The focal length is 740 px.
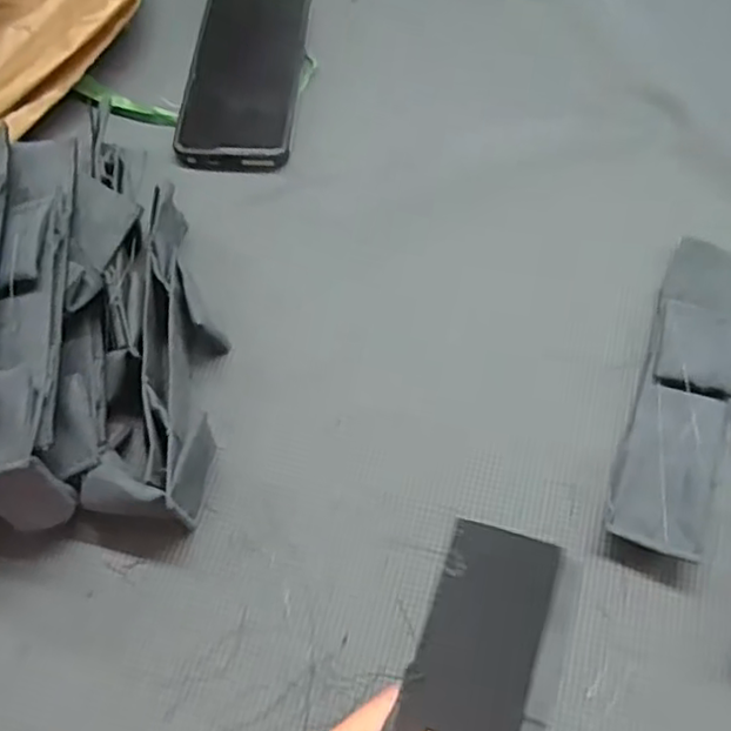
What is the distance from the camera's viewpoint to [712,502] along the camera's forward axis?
38.4 centimetres

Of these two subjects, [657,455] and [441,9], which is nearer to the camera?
[657,455]

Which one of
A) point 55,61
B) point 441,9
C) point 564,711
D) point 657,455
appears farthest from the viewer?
point 441,9

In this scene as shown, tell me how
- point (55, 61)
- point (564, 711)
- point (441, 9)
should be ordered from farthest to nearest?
point (441, 9), point (55, 61), point (564, 711)

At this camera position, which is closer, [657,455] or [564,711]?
[564,711]

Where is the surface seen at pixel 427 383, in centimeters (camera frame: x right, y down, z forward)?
(4.5, 1.3, 54.2)

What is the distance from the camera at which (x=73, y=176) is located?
0.419 m

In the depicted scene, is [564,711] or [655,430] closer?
[564,711]

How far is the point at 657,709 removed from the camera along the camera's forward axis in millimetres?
353

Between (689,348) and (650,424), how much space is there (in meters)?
0.051

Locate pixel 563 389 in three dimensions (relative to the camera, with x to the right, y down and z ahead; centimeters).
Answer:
(14.3, 1.7, 53.7)

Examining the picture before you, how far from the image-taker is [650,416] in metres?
0.407

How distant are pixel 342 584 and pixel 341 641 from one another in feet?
0.089

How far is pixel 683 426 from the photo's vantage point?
39.7cm

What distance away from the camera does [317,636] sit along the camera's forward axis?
36.8cm

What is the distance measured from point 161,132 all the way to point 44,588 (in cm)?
30.3

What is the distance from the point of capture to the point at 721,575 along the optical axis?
37.3 centimetres

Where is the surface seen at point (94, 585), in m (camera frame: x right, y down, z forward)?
(-0.138, 0.112, 0.380)

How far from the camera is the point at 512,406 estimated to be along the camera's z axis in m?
0.542

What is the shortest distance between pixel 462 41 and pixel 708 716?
46.5 cm

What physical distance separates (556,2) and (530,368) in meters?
0.279

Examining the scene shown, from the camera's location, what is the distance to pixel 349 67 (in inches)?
21.20

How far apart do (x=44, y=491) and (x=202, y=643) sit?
10.8cm
